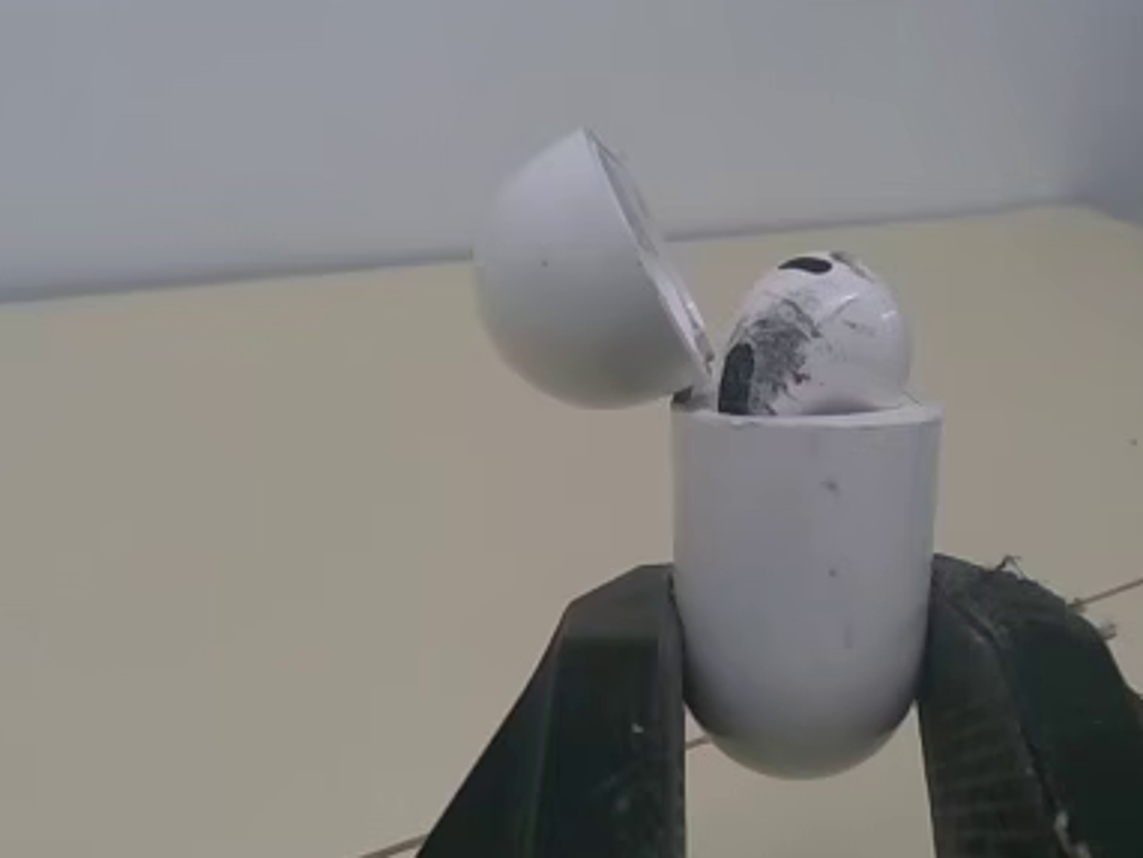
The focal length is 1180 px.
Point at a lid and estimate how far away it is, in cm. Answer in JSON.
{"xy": [590, 312], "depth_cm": 8.3}
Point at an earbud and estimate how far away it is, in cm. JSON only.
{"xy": [821, 342], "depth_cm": 8.2}
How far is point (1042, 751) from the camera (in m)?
0.067
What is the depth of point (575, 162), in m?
0.083
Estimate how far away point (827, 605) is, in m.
0.080
